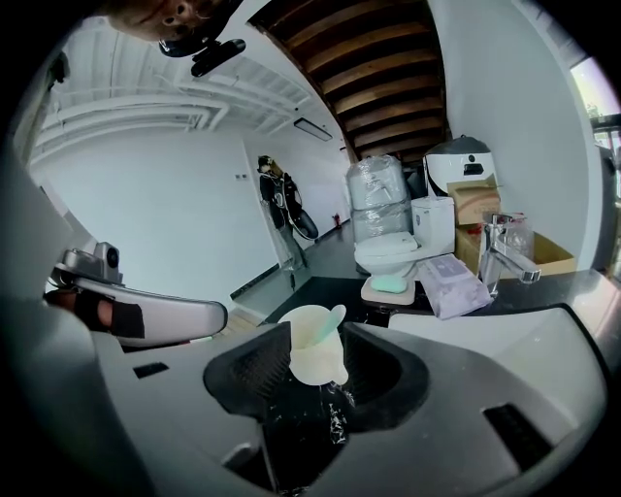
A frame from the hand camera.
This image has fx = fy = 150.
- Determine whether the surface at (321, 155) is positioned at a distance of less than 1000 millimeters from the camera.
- no
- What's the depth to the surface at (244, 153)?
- ~182.6 centimeters
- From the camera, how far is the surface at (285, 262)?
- ~248.6 centimeters
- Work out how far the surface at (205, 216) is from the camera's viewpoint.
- ~146.7 centimeters
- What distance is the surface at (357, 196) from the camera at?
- ~123.8 centimeters
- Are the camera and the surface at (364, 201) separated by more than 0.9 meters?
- yes
